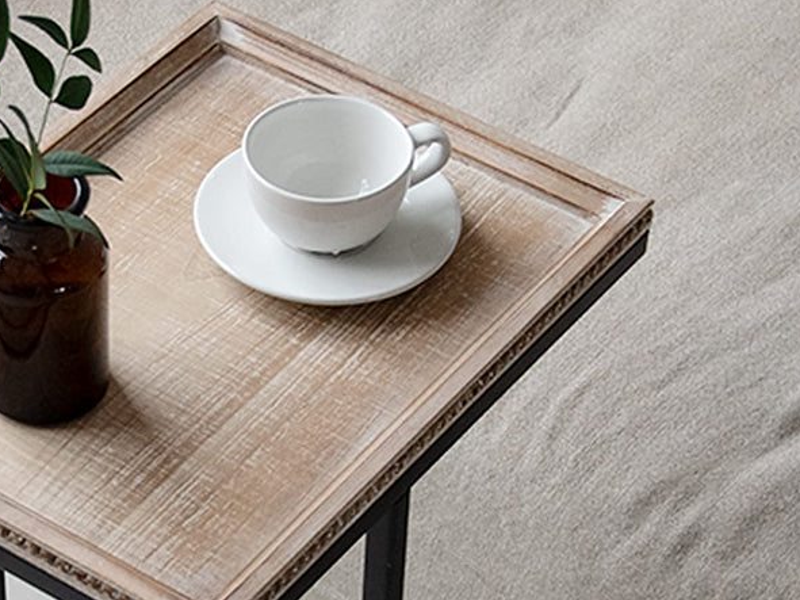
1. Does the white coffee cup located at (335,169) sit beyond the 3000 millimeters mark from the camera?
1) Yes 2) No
2
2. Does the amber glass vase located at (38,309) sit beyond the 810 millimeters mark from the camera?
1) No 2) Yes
2
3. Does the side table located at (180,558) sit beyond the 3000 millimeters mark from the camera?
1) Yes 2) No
2
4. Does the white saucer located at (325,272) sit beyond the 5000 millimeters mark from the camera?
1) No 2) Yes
1
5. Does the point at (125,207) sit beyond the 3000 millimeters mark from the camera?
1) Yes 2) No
2
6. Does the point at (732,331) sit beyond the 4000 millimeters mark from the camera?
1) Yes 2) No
2
